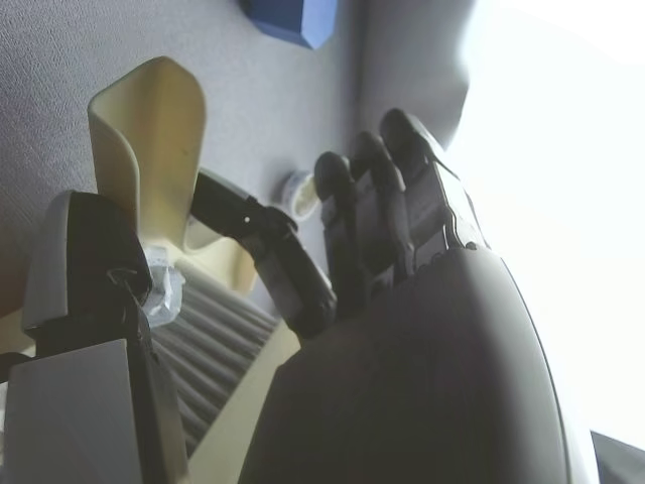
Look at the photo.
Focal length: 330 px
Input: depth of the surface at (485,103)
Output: It's 29.0 cm away.
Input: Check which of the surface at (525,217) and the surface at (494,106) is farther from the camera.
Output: The surface at (525,217) is the farther one.
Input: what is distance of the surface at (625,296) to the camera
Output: The depth is 37.7 cm.
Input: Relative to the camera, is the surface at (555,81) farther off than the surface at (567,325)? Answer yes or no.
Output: No.
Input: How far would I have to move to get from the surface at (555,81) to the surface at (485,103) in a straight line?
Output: Around 5.4 cm, point to point.
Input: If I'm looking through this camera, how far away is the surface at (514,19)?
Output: About 23.7 cm.
